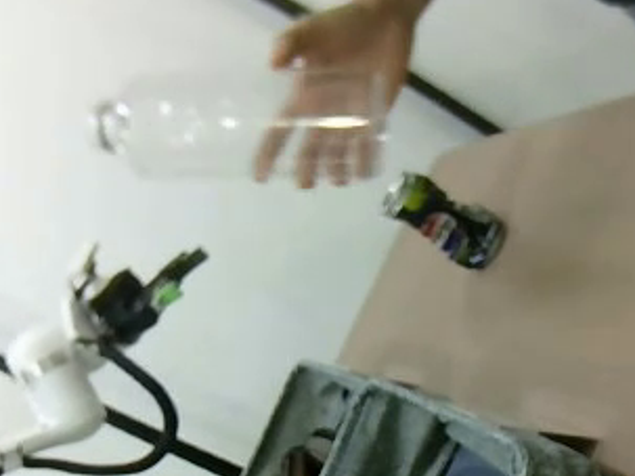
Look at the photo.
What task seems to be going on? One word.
Sorting
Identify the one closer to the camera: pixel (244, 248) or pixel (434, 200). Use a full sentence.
Pixel (244, 248) and pixel (434, 200) differ in depth, and the closer of them is pixel (434, 200).
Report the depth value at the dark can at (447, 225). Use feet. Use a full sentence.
The depth of the dark can at (447, 225) is 2.6 ft.
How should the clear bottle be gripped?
Grip it gently around the middle so it doesn't get crushed or slip.
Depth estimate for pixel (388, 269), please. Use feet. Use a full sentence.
Pixel (388, 269) sits 3.7 ft from the camera.
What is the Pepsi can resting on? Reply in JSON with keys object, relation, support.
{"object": "Pepsi can", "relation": "on", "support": "tan table"}
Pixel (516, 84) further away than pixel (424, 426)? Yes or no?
yes
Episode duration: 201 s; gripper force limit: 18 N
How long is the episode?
201 s
